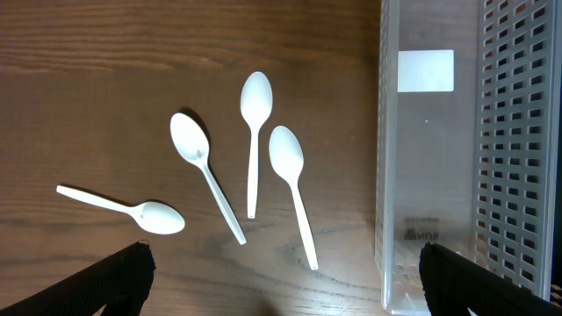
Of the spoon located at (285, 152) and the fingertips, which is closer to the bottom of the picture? The fingertips are nearer the bottom of the picture than the spoon located at (285, 152).
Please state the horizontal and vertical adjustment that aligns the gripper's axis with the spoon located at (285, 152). It's 0.3 cm right and 6.5 cm down.
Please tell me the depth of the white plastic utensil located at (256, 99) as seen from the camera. Somewhere near 32.3 cm.
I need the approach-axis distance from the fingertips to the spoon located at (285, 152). The spoon located at (285, 152): 22.5 cm.
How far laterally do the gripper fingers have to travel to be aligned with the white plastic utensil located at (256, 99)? I'd say 2.9 cm left.
